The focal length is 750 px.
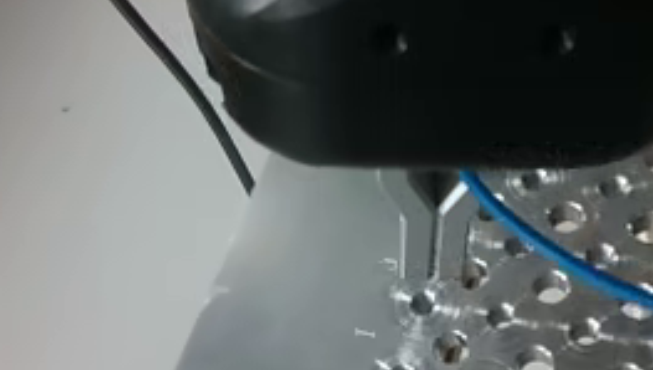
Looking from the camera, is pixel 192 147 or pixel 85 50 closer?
pixel 192 147

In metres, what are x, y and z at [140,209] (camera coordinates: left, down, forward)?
(0.286, 0.039, 1.185)

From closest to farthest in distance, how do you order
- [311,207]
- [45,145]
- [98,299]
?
[311,207]
[98,299]
[45,145]

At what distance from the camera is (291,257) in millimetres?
210

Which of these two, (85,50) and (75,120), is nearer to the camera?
(75,120)

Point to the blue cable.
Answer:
[649,304]

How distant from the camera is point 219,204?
1143 millimetres

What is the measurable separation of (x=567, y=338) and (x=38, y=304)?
1.106m

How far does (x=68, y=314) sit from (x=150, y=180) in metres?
0.236

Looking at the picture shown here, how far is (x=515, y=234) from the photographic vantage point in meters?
0.190

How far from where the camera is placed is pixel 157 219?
3.823ft

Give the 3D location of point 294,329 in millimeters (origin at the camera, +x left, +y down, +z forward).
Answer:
(9, 38, 198)

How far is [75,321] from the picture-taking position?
1.119 m

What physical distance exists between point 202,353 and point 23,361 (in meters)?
1.015

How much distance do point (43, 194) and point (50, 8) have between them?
454mm

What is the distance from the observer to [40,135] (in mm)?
1346

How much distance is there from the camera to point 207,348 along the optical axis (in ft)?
0.665

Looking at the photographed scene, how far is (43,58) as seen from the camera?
4.789 ft
